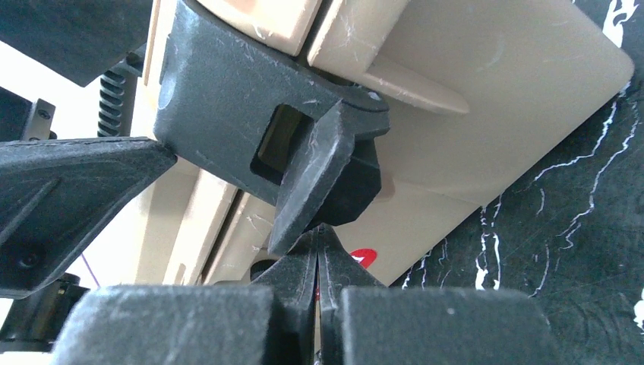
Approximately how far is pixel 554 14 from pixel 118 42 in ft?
0.664

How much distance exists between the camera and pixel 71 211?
0.120 meters

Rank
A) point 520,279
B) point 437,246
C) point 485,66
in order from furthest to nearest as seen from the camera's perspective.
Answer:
point 437,246
point 520,279
point 485,66

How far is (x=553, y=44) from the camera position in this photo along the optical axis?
0.135 metres

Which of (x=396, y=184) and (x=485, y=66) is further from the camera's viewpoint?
(x=396, y=184)

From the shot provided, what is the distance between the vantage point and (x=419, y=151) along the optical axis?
0.164 meters

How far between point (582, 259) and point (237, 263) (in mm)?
182

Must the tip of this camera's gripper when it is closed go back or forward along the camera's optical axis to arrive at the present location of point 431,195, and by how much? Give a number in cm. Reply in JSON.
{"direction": "forward", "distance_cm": 5.2}

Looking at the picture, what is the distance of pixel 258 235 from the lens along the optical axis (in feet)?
0.518

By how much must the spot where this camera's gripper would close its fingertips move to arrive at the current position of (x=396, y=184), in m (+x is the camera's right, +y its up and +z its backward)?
(0.043, 0.020, -0.033)

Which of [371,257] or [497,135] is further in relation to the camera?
[371,257]

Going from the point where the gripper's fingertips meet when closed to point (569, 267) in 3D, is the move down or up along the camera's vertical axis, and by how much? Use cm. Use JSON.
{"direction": "down", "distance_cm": 2.5}

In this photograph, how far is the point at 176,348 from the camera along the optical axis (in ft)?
0.097

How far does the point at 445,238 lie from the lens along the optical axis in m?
0.261

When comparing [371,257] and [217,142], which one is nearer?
[217,142]

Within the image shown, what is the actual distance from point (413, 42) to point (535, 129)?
10.2 centimetres

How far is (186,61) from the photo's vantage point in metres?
0.099

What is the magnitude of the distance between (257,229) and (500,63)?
0.413ft

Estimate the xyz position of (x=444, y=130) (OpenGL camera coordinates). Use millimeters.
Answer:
(58, 26, -156)

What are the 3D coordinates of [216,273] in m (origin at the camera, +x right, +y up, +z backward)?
(-0.056, -0.046, -0.172)

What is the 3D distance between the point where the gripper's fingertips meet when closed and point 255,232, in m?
0.030

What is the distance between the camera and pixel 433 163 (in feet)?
0.573

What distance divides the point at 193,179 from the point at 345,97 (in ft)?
0.320

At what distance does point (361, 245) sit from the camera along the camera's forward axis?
22.6cm

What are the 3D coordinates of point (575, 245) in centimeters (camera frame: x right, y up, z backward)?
(13.8, -3.3, -17.8)

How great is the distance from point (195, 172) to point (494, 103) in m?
0.143

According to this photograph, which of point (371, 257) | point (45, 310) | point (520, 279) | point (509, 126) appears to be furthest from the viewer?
point (45, 310)
